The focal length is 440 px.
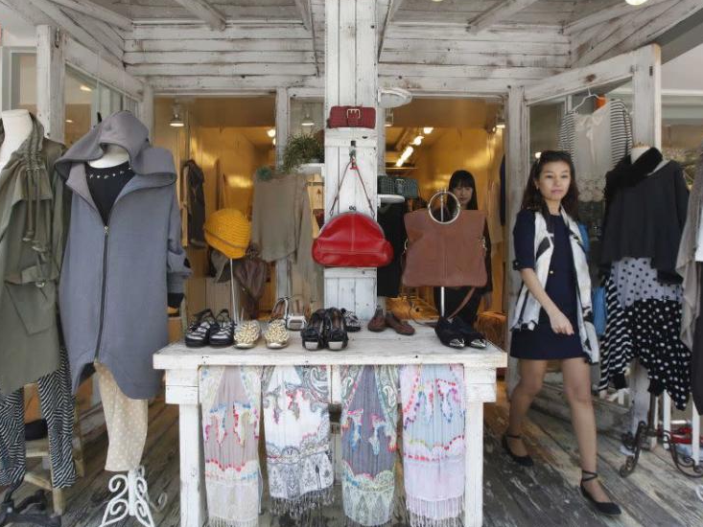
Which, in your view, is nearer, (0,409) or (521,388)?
(0,409)

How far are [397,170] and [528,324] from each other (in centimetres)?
839

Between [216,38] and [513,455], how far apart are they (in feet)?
13.0

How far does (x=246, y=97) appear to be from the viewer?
394 centimetres

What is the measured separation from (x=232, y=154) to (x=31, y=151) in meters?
5.74

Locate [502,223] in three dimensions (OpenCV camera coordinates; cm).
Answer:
(140, -37, 411)

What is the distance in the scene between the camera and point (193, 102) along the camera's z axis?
500cm

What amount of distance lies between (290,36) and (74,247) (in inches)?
106

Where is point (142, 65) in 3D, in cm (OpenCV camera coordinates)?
(-180, -171, 376)

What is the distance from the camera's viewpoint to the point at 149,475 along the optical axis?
103 inches

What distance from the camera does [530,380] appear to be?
2567 millimetres

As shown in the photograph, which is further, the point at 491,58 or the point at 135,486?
the point at 491,58

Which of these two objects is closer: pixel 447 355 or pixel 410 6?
pixel 447 355

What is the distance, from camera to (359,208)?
2549 mm

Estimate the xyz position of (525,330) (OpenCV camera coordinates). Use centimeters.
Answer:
(97, 37, 248)

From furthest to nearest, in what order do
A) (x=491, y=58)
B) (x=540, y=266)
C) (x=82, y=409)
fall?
(x=491, y=58) > (x=82, y=409) > (x=540, y=266)

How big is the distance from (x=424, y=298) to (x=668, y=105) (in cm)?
471

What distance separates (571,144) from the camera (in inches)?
127

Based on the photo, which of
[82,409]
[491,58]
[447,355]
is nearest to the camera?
[447,355]

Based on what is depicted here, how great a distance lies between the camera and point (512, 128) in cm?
374

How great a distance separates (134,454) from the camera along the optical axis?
2040 mm

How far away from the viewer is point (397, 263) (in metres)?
3.53

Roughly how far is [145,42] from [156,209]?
2534 millimetres
